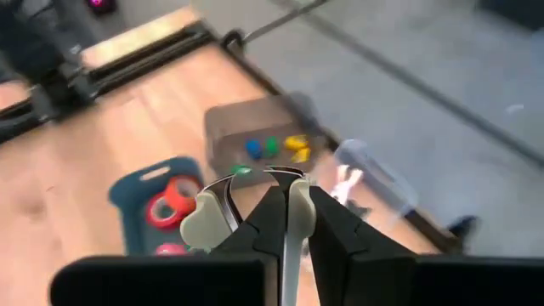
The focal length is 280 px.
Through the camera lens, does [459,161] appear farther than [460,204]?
Yes

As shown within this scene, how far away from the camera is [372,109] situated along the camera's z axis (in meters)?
1.724

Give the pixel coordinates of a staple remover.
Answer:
(254, 200)

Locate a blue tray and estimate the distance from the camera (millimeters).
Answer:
[135, 216], 464 millimeters

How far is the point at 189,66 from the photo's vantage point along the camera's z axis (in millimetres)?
686

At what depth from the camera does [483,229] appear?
129.7 centimetres

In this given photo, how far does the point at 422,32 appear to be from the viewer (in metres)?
2.147

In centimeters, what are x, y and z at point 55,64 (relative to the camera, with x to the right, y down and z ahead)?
(-42.1, -17.2, 53.5)

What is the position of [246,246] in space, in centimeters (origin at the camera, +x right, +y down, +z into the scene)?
(-0.5, 2.1, 6.1)

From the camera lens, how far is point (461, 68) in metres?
1.922

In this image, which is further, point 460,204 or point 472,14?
point 472,14

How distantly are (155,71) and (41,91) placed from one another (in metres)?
0.237

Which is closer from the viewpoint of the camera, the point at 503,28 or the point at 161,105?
the point at 161,105

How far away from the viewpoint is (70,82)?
585 mm

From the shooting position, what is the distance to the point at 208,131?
498mm

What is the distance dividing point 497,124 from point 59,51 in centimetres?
210.1

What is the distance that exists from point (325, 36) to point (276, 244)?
230.4cm

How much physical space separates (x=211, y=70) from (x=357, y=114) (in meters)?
1.233

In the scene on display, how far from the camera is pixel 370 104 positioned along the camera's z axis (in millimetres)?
1746
